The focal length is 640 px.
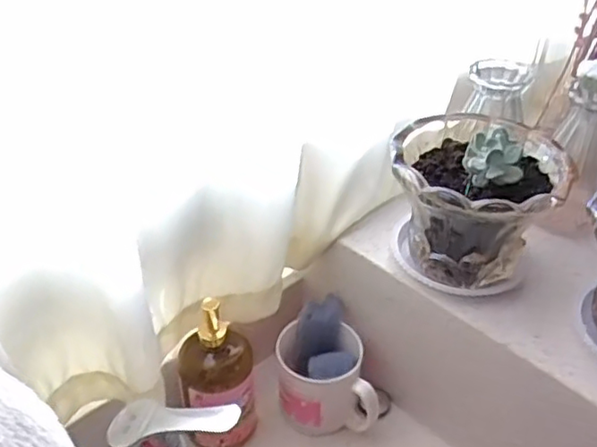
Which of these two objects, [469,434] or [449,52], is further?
[449,52]

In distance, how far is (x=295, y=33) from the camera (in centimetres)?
97.6

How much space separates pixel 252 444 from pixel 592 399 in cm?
34.5

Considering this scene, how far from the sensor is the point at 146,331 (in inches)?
21.01

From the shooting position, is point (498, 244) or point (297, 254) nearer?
point (498, 244)

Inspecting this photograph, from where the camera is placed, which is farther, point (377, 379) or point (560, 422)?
point (377, 379)

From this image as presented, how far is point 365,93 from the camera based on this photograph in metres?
1.14

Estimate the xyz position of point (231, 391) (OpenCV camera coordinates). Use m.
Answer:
(-0.066, 0.165, 0.628)

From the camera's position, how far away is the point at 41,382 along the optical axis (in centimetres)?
54.7

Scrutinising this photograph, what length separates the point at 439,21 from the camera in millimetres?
893

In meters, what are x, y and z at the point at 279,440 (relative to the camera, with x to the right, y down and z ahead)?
(-0.020, 0.235, 0.691)

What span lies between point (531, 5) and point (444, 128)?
0.31 m

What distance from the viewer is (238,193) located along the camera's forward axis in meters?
0.60

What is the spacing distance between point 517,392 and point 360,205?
244 millimetres

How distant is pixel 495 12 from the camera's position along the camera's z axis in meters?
0.84

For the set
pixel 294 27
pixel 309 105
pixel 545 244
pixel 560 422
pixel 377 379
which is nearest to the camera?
pixel 560 422

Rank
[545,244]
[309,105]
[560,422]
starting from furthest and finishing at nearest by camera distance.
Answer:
[309,105], [545,244], [560,422]

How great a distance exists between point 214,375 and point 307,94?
657mm

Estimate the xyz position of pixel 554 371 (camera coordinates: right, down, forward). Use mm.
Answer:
(212, 123, 530)

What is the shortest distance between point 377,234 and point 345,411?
7.53 inches

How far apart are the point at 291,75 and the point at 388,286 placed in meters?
0.56

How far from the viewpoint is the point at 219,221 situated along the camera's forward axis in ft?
2.01

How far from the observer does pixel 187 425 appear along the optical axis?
1.494 ft
